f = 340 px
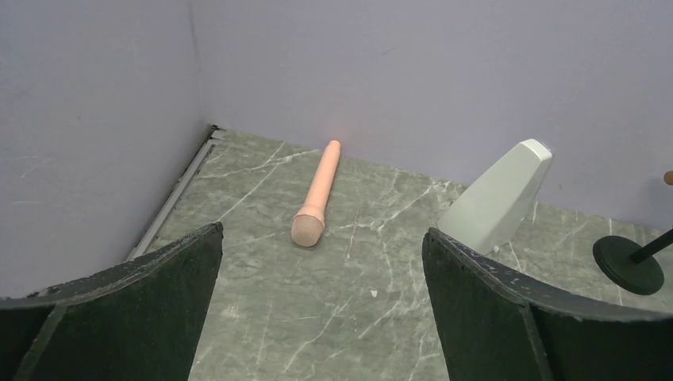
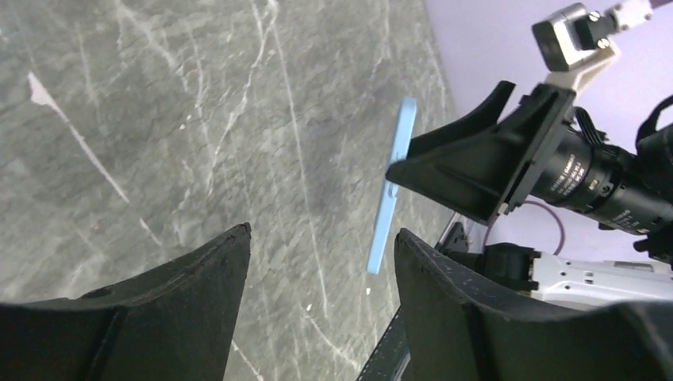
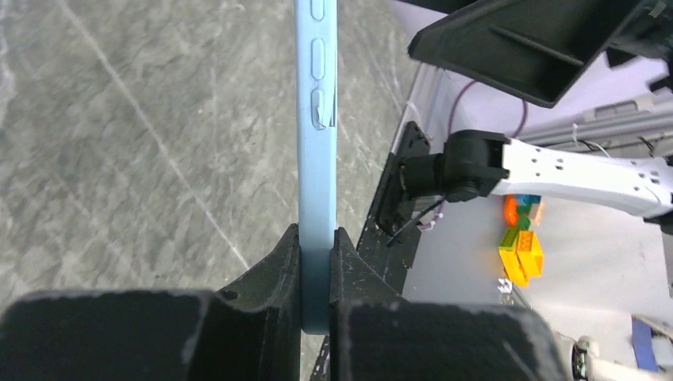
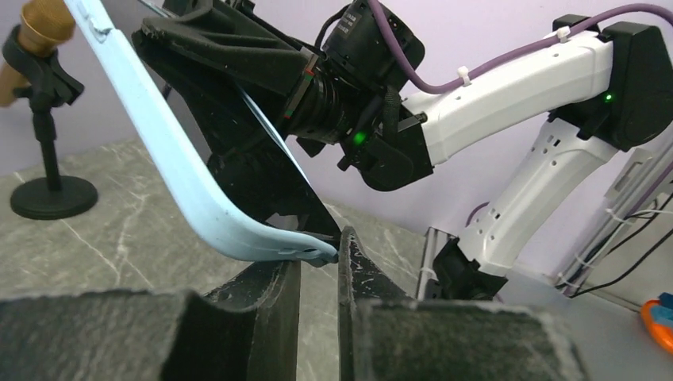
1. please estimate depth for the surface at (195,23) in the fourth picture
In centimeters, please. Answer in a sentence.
I'd estimate 16.4 cm.
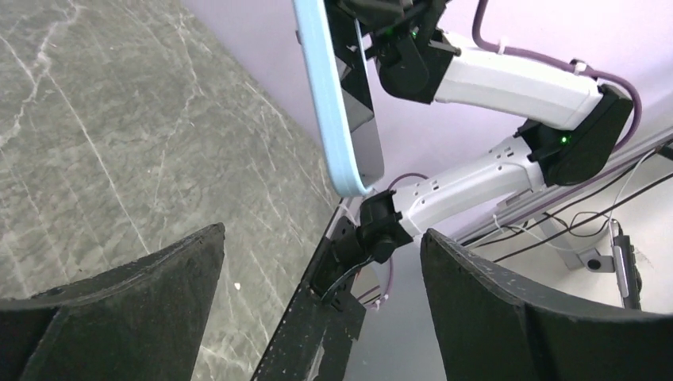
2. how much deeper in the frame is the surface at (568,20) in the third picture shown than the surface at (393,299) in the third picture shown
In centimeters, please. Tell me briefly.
Roughly 7.8 cm farther from the camera.
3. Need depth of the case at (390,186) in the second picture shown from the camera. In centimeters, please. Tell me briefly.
Approximately 26.3 cm.
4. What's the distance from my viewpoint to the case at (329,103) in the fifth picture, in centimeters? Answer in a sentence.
That's 12.9 cm.
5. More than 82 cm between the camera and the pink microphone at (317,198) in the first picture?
no
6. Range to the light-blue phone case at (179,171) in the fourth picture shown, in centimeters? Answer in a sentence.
I'd say 8.2 cm.
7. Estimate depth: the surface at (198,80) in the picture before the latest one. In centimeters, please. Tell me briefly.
Estimated at 14.5 cm.
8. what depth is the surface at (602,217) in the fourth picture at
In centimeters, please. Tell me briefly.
Close to 64.8 cm.
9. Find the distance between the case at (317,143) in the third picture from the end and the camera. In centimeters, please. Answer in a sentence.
The case at (317,143) in the third picture from the end sits about 10.3 cm away.
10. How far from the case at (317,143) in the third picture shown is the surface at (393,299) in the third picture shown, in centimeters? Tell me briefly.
Best guess: 5.0 cm.
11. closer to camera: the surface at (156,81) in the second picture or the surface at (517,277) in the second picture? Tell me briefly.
Going with the surface at (156,81) in the second picture.
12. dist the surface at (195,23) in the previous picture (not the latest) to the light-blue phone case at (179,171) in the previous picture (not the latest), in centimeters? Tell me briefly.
roughly 11.5 cm
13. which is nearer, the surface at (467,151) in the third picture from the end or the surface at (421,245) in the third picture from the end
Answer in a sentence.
The surface at (467,151) in the third picture from the end is nearer.
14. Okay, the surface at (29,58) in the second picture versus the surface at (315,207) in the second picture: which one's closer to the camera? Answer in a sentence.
The surface at (29,58) in the second picture is in front.
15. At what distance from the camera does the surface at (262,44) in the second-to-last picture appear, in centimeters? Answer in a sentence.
It's about 17.8 cm away.
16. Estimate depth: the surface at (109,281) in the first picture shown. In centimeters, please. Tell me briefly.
About 8.4 cm from the camera.
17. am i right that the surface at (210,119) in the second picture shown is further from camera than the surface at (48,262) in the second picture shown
yes
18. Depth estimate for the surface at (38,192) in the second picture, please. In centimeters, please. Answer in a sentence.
It's roughly 21.6 cm from the lens.
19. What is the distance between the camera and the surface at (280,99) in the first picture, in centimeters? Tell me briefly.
Estimated at 61.7 cm.
